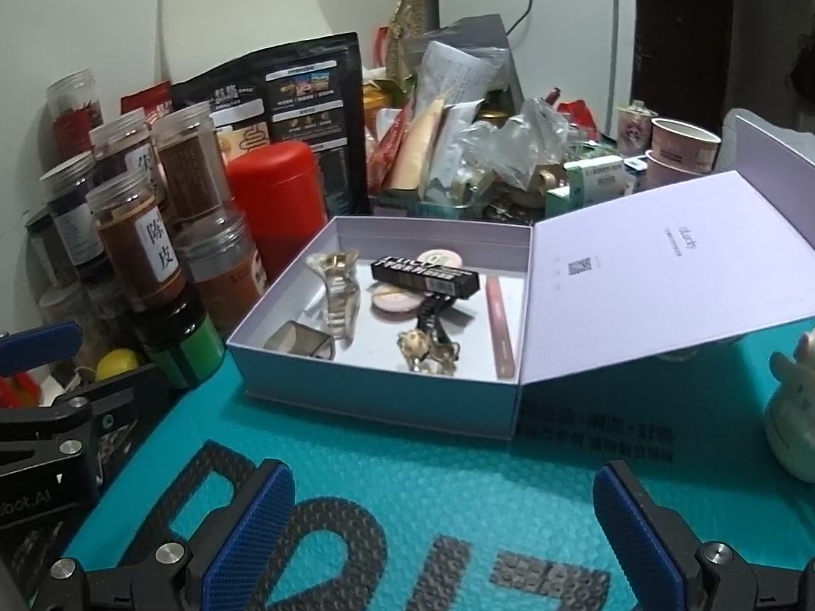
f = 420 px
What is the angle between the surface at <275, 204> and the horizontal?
86°
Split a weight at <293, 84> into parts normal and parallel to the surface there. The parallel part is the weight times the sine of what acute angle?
77°
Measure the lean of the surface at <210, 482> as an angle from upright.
90°
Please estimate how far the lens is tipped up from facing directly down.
54°
